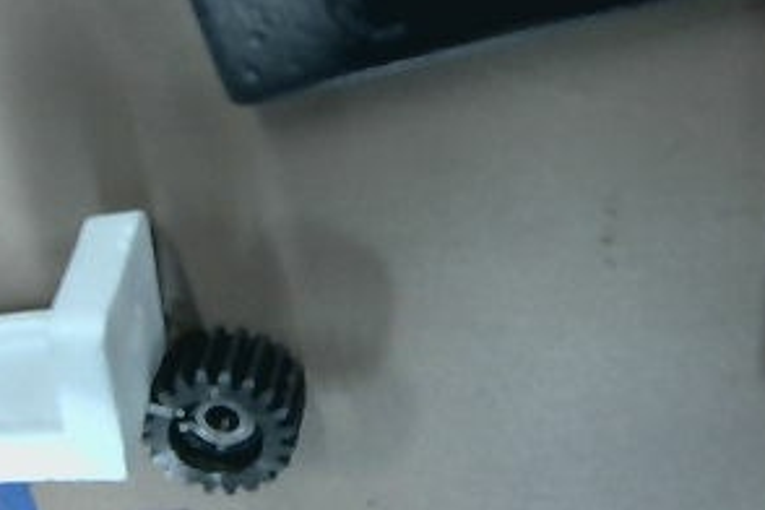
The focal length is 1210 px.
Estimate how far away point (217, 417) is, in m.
0.168
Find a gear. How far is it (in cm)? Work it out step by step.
Location: (227, 391)
Edges: (209, 487), (242, 331)
Apparent span = √((242 - 209)² + (487 - 331)²) = 159 px
Physical span ≈ 2.2 cm
Distance = focal length · physical span / apparent span = 1210 · 2.2 / 159 = 16.7 cm
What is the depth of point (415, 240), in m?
0.161
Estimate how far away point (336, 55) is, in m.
0.139
